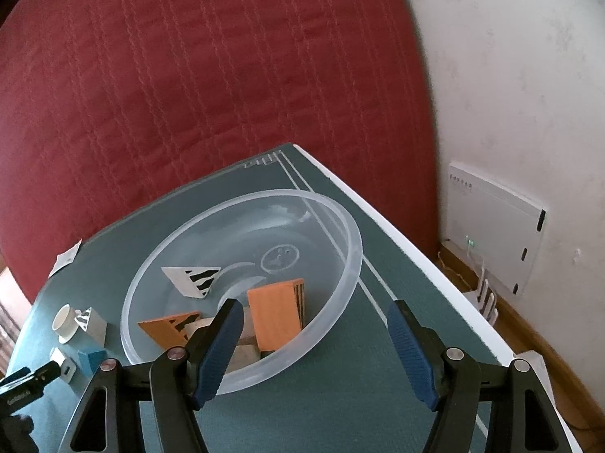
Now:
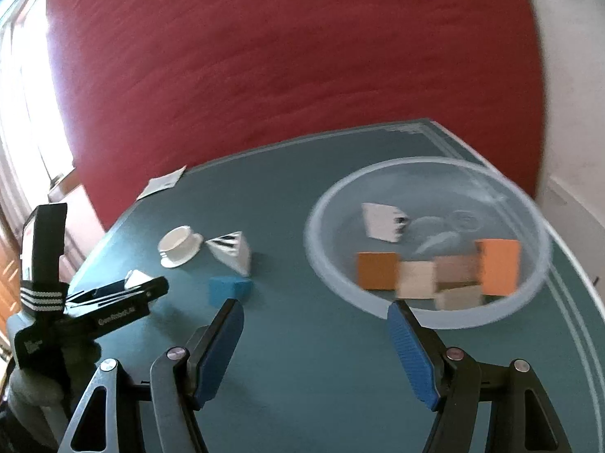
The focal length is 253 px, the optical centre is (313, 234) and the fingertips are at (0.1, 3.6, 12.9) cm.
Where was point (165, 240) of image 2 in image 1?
[57, 318]
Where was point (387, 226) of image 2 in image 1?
[188, 285]
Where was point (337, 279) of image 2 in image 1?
[129, 350]
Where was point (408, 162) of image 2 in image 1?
[221, 208]
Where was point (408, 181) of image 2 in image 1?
[218, 232]
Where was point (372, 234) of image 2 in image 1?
[184, 294]
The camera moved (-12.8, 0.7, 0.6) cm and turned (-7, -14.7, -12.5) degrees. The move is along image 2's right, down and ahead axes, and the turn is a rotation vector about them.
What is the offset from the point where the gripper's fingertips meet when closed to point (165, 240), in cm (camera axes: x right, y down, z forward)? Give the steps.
Same point in image 1: (57, 318)
Lens distortion: too large to triangulate
Depth ≈ 30.3 cm
Right of the camera ≈ -20.1 cm
Down from the camera ≈ 0.7 cm
From the fingertips = (right, down, depth) - fingertips = (-20.1, 0.7, 30.3) - (0.1, 3.6, 12.9) = (-20.2, -2.9, 17.4) cm
Between the fingers? no
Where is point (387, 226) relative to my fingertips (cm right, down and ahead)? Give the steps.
Same point in image 1: (188, 285)
Lens distortion: too large to triangulate
Depth ≈ 22.1 cm
Right of the camera ≈ 6.7 cm
Down from the camera ≈ -0.8 cm
From the fingertips = (right, down, depth) - fingertips = (6.7, -0.8, 22.1) - (0.1, 3.6, 12.9) = (6.6, -4.4, 9.2) cm
Between the fingers? no
